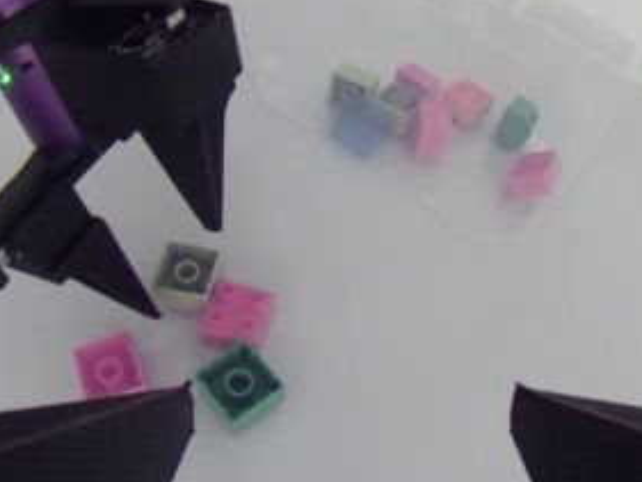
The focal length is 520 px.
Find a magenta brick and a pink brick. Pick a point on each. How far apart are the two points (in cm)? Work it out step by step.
Magenta brick: pixel (533, 170), depth ≈ 27.4 cm
Pink brick: pixel (238, 307), depth ≈ 26.1 cm
Offset in the image plane ≈ 17.5 cm
Depth offset = 27.4 − 26.1 = 1.3 cm
Distance = √(offset in the image plane² + depth offset²) = √(17.5² + 1.3²) = 17.5 cm
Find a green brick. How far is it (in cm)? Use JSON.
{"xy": [238, 384], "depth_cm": 24.1}
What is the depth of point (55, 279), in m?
0.176
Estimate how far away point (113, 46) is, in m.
0.136
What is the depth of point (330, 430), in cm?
24.8
